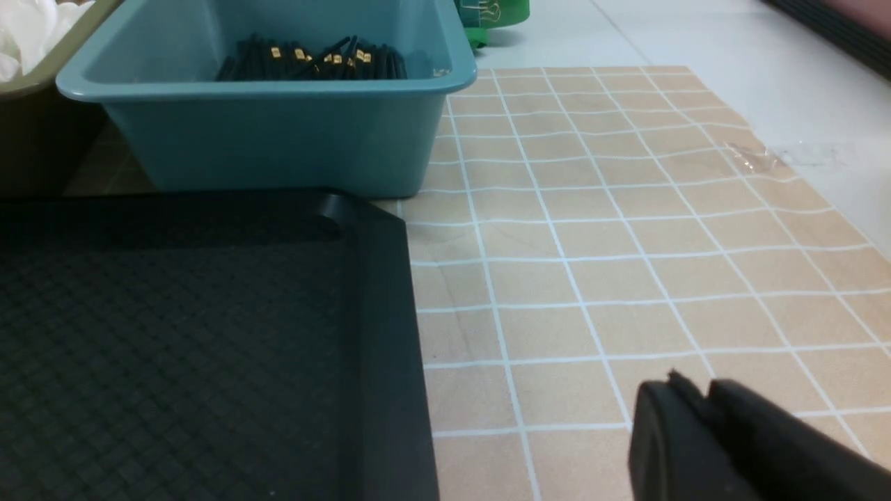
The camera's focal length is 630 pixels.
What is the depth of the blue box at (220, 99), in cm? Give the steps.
Physical span ≈ 19.9 cm
Edge pixels: (72, 99), (444, 99)
Span in pixels = 444 - 72 = 372 px
Depth = focal length * physical span / span in pixels = 630 * 19.9 / 372 = 33.7 cm
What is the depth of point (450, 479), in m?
0.268
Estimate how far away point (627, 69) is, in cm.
64.2
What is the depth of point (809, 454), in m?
0.086
